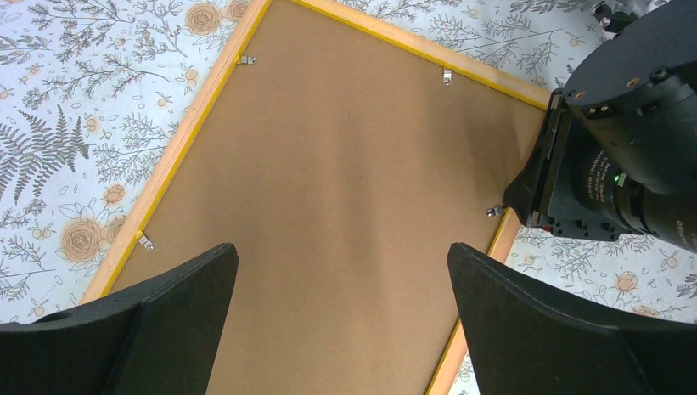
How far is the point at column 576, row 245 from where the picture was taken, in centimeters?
Approx. 34.3 cm

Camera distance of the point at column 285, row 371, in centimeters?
Approx. 33.2 cm

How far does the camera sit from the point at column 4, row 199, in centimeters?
Approx. 37.4 cm

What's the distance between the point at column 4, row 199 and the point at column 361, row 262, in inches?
Approx. 14.7 in

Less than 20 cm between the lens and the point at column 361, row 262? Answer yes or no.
No

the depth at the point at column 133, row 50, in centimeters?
Approx. 39.5 cm

